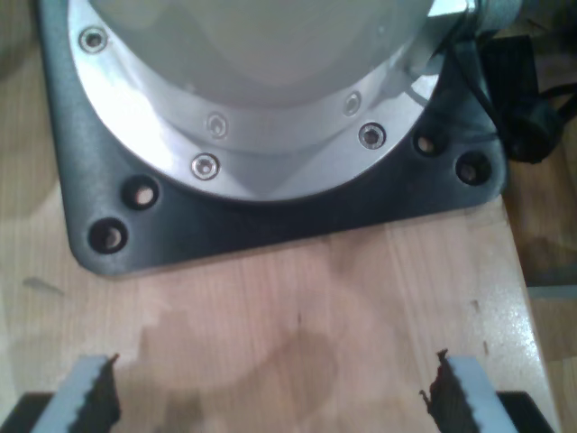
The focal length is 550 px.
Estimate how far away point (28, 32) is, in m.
0.191
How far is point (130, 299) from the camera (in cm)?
17.9
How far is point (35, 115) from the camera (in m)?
0.186
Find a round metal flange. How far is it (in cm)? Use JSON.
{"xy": [291, 152], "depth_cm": 17.2}
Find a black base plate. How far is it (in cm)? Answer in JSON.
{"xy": [189, 225], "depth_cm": 17.9}
